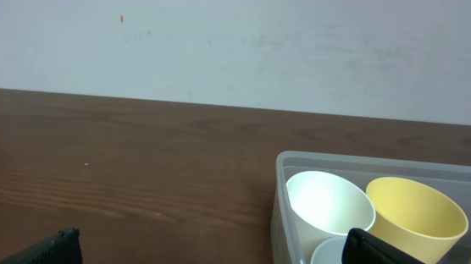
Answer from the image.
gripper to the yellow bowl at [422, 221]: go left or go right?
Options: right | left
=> right
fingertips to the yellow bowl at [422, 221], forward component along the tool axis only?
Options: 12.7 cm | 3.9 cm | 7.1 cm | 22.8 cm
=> 12.7 cm
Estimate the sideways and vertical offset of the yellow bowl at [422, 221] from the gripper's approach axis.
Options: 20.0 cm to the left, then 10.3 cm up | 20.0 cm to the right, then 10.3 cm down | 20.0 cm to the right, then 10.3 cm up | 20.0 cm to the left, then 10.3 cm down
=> 20.0 cm to the right, then 10.3 cm down
